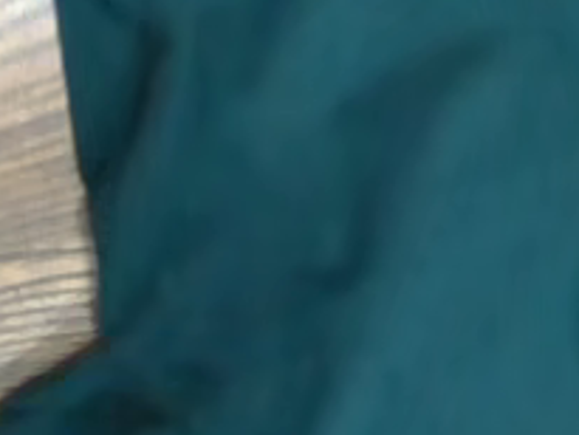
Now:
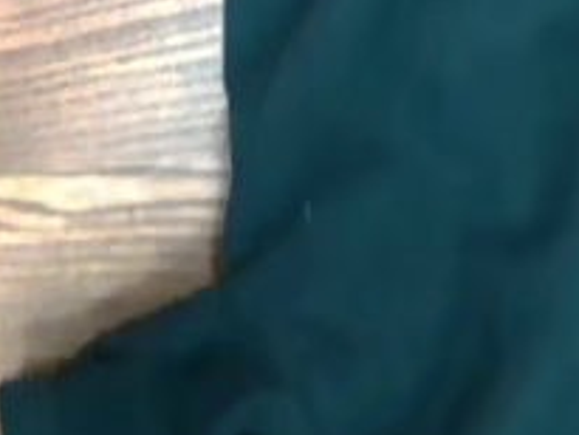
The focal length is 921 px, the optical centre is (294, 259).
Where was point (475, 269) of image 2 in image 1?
[305, 303]
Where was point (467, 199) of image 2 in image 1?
[292, 248]
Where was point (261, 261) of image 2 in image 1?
[131, 319]
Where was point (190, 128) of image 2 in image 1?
[56, 215]
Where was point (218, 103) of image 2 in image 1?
[77, 191]
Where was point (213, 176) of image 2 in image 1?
[82, 252]
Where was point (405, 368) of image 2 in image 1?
[260, 387]
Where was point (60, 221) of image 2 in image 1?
out of view
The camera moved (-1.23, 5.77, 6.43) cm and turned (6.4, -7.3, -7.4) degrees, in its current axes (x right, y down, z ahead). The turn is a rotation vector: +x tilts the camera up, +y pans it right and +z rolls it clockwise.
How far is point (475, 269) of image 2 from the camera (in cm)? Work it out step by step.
In image 1: (305, 303)
Lens distortion: small
Corrected for the turn = (305, 303) rotated by (-6.4, 7.3, 7.4) degrees = (411, 417)
Parallax in y = 417 - 269 = 148 px
Pixels from centre = 417 - 259 = 158 px
Depth = (focal length * move down - pixels from centre * move ahead) / parallax = (921 * 5.77 - 158 * 6.43) / 148 = (5314.17 - 1015.94) / 148 = 4298.23 / 148 = 29.0 cm
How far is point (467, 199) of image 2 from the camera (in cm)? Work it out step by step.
In image 1: (292, 248)
Lens distortion: small
Corrected for the turn = (292, 248) rotated by (-6.4, 7.3, 7.4) degrees = (405, 359)
Parallax in y = 359 - 199 = 160 px
Pixels from centre = 359 - 259 = 100 px
Depth = (focal length * move down - pixels from centre * move ahead) / parallax = (921 * 5.77 - 100 * 6.43) / 160 = (5314.17 - 643) / 160 = 4671.17 / 160 = 29.2 cm
